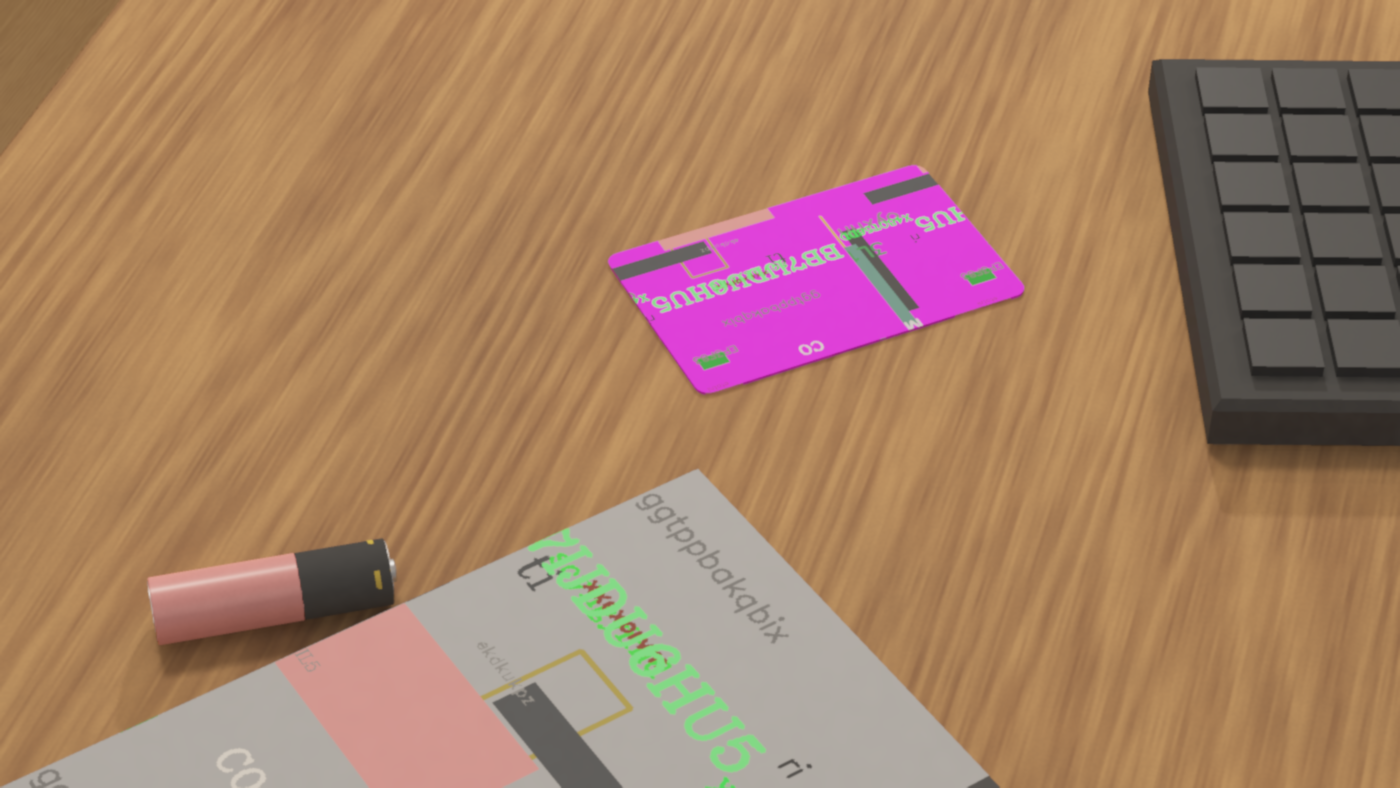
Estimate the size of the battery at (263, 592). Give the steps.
Real span ≈ 5.0 cm
Edges: (152, 611), (395, 570)
Apparent span = sqrt((395 - 152)^2 + (611 - 570)^2) = 246 px
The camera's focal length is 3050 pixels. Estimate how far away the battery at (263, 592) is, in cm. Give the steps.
Distance from the camera = focal length * real span / apparent span = 3050 * 5.0 / 246 = 62.0 cm
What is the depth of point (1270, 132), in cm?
74.2
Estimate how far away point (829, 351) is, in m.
0.706
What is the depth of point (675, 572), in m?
0.615
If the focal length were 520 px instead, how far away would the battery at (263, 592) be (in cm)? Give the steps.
Distance from the camera = focal length * real span / apparent span = 520 * 5.0 / 246 = 10.6 cm
